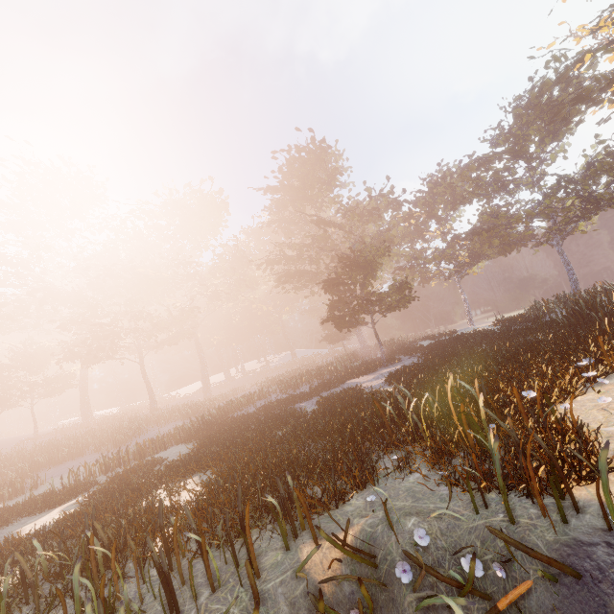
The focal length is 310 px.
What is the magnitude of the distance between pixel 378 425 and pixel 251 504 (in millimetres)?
3839

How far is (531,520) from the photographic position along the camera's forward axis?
368cm

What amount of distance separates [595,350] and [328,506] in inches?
335

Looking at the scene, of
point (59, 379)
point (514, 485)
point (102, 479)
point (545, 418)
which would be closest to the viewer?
point (514, 485)

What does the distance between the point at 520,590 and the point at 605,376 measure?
20.1 ft

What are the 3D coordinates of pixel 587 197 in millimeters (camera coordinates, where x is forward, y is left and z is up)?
(21750, -19881, 7782)

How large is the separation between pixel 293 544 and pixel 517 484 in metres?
3.44

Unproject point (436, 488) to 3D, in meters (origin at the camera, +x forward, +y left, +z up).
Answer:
(4.98, -2.11, -2.95)

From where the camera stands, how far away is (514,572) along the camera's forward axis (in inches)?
135

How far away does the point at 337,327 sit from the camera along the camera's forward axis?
2438 cm

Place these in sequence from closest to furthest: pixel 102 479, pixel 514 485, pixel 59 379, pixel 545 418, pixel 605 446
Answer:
pixel 605 446, pixel 514 485, pixel 545 418, pixel 102 479, pixel 59 379

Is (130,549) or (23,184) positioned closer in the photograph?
(130,549)

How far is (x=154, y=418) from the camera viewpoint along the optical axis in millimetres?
34969

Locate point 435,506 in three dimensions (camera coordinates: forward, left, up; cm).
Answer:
(459, -192, -298)

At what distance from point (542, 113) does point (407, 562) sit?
3438 cm

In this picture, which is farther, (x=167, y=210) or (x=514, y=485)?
(x=167, y=210)

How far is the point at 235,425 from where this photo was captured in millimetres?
16438

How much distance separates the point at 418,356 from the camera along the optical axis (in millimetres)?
20391

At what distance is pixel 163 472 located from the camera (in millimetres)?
11578

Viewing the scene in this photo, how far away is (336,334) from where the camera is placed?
43656 mm

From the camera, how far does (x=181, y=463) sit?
11.2 meters

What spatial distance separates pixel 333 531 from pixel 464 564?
6.44ft

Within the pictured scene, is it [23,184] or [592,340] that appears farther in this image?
[23,184]
